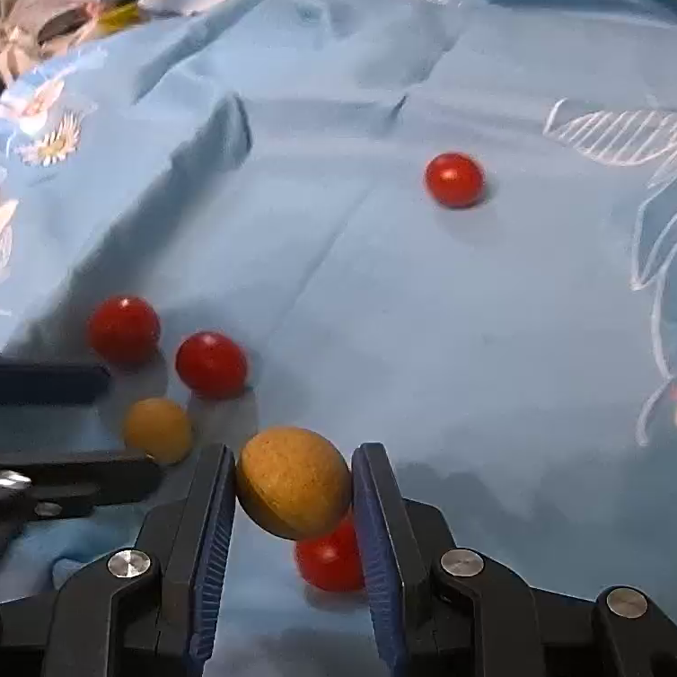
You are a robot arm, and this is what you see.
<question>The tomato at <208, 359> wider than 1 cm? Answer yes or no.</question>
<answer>Yes</answer>
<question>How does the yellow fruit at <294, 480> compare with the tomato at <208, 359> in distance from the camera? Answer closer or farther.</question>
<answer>Closer</answer>
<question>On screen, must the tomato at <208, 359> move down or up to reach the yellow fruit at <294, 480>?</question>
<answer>Down</answer>
